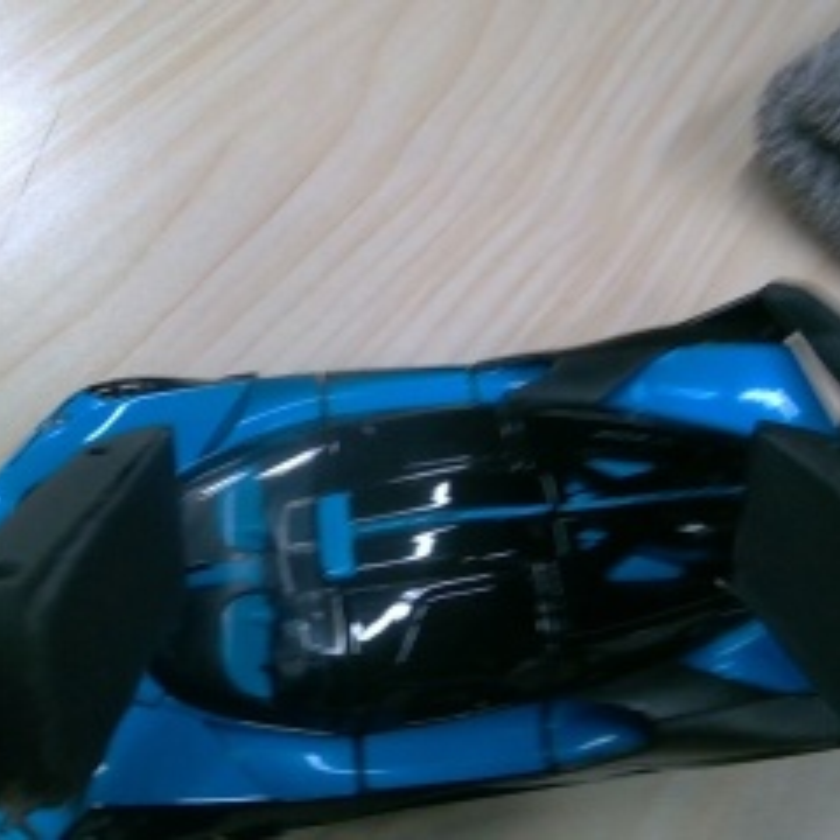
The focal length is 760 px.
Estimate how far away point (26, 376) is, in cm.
14.7
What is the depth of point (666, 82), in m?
0.192
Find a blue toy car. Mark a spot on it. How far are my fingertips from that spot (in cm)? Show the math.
Where the fingertips would meet: pixel (454, 464), depth ≈ 11.2 cm
Blue toy car: pixel (460, 631), depth ≈ 9.4 cm
Forward = object depth - fingertip depth = 9.4 - 11.2 = -1.8 cm
Right of the fingertips ≈ -0.1 cm
Down from the fingertips ≈ 2.0 cm
Distance = sqrt(forward^2 + right^2 + down^2) = sqrt((-1.8)^2 + (-0.1)^2 + 2.0^2) = 2.7 cm
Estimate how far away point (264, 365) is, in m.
0.149
